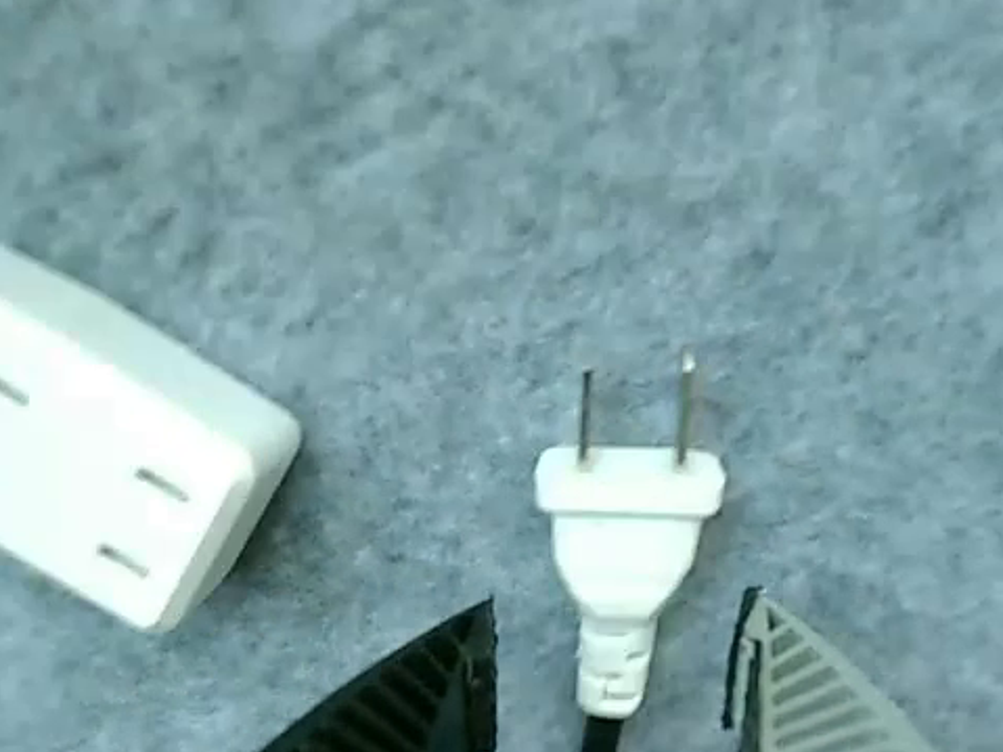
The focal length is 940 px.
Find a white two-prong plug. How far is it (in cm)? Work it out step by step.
Location: (629, 507)
Edge pixels: (555, 555), (702, 524)
Size in the image = sqrt((702 - 555)^2 + (555 - 524)^2) = 150 px
Actual size: about 2.0 cm
Distance = focal length * actual size / size in the image = 940 * 2.0 / 150 = 12.5 cm
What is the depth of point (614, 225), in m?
0.120
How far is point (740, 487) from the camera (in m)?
0.132
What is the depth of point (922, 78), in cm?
11.2
